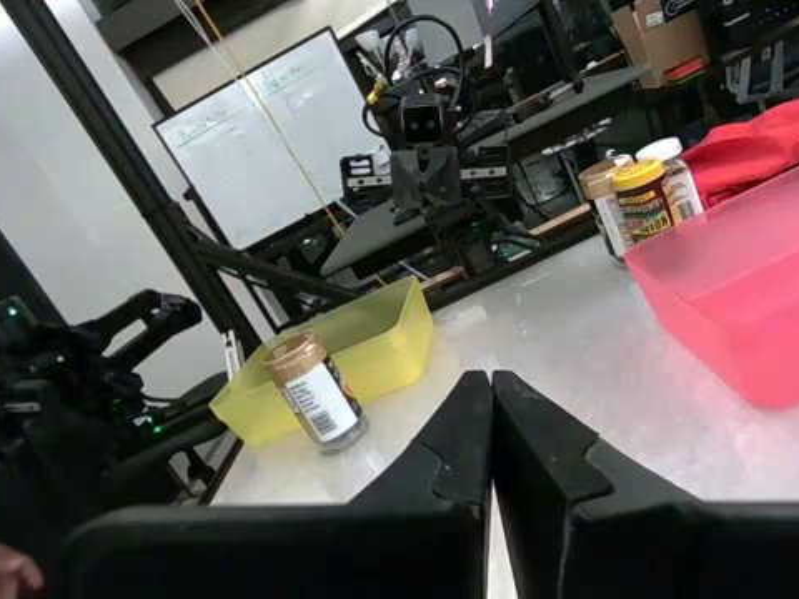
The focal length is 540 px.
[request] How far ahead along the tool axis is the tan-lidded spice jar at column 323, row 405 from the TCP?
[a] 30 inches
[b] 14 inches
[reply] b
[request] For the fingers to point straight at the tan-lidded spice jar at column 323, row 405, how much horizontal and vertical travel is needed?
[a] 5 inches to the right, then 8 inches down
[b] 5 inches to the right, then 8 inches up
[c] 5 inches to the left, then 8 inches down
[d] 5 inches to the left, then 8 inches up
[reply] c
